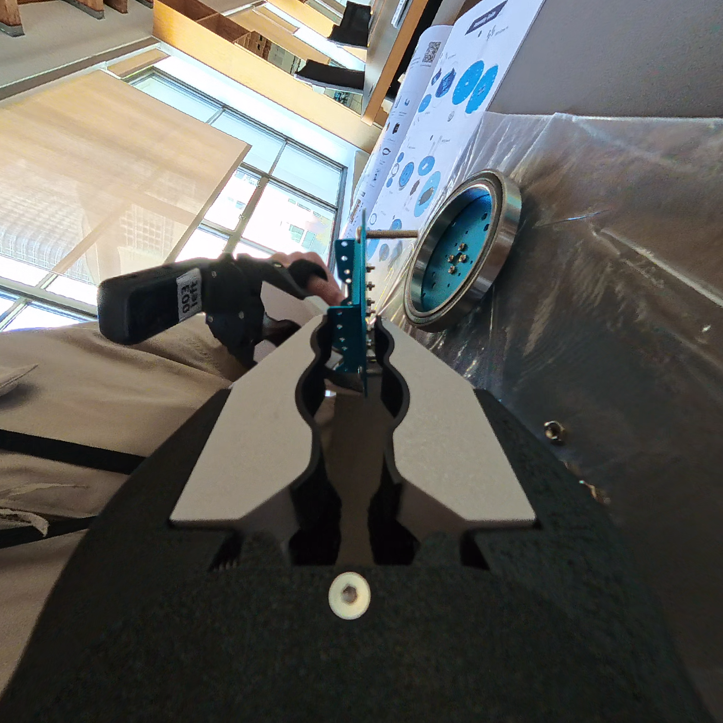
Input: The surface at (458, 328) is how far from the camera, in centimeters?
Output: It's roughly 19.3 cm from the lens.
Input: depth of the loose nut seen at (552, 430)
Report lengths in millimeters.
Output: About 120 mm from the camera.
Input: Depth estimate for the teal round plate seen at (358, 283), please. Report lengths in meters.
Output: Around 0.122 m.
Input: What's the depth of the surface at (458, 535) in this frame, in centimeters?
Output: It's about 6.3 cm away.
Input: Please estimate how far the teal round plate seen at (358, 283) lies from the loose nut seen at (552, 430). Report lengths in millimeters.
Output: I'd say 84 mm.
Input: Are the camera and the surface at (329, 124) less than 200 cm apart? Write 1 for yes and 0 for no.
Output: 0
